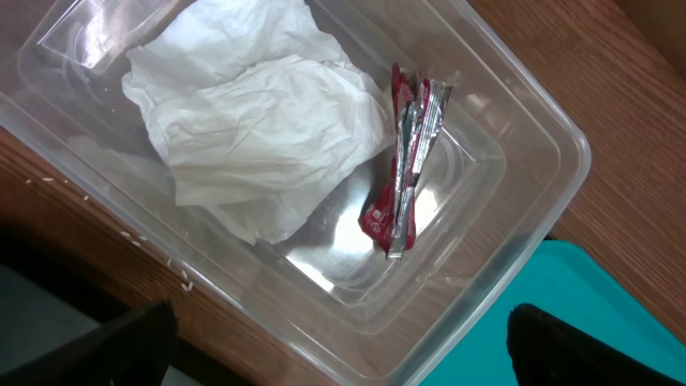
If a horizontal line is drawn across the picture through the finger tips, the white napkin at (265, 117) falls above it.
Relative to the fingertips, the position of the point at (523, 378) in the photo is lower.
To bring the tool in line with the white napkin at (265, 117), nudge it left.
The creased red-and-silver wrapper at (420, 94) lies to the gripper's right.
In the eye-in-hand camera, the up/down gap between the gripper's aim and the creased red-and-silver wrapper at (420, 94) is 4 centimeters up.
